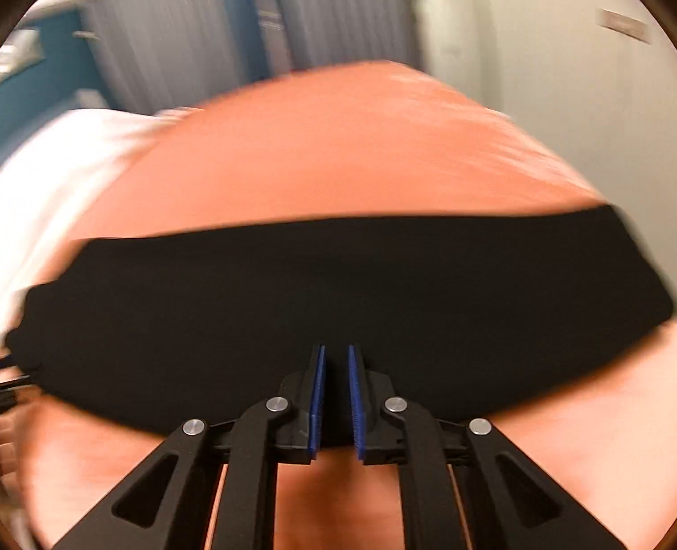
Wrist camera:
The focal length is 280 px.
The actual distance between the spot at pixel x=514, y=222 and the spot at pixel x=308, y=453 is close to 20.1 cm.
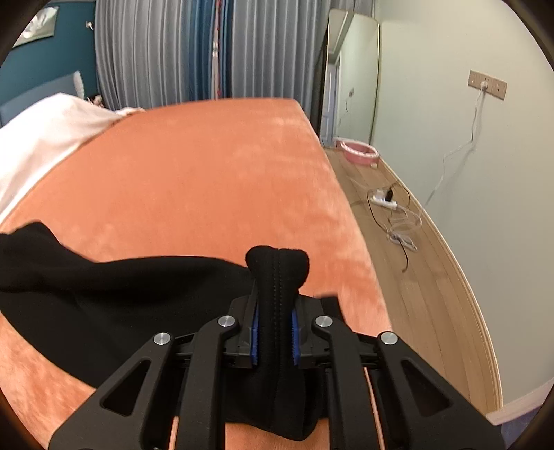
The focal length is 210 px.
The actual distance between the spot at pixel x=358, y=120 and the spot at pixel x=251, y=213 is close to 207.4 cm.
